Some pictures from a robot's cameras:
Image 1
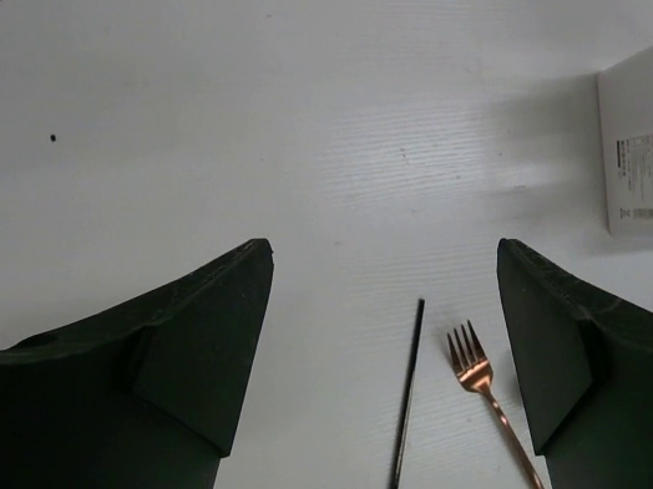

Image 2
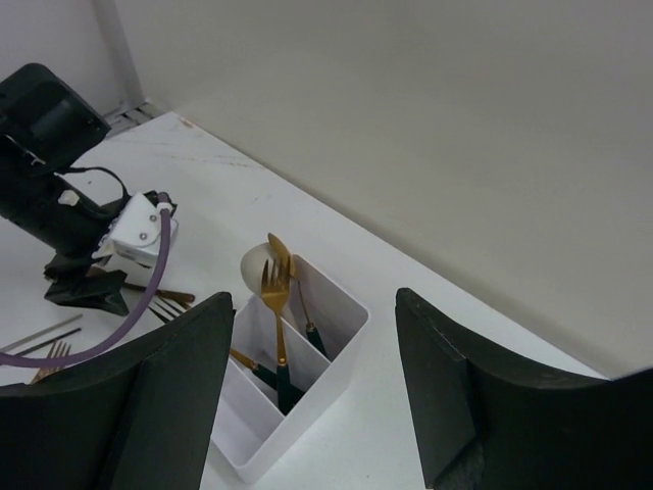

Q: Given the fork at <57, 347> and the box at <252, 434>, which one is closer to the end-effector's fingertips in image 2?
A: the box
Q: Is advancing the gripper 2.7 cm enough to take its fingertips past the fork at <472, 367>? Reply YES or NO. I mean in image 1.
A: NO
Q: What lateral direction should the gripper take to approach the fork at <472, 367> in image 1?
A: right
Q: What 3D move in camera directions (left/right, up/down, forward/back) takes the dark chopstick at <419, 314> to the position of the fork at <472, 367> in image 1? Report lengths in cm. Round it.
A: right: 4 cm, down: 4 cm and forward: 0 cm
